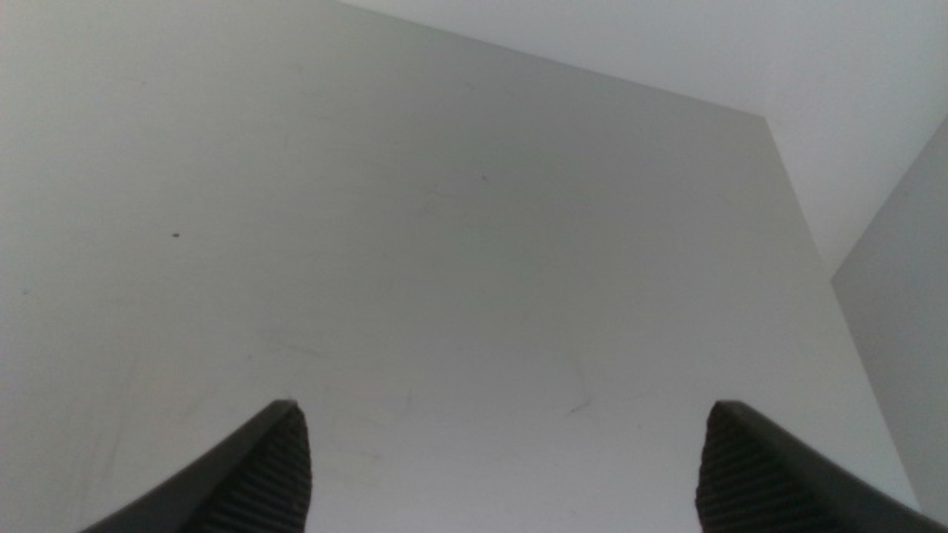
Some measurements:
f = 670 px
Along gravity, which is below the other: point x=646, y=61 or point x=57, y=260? Point x=57, y=260.
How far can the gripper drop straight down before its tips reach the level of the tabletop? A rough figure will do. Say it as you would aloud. One hundred forty-six millimetres.
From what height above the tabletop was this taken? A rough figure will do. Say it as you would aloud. Two hundred forty-four millimetres.
